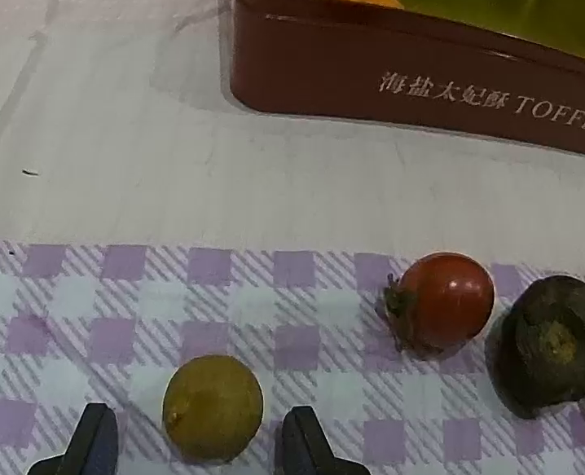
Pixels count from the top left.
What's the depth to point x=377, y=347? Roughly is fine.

0.14 m or so.

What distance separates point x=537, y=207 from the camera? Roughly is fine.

I'd estimate 0.19 m.

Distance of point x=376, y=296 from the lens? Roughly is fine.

It's roughly 0.15 m from the lens.

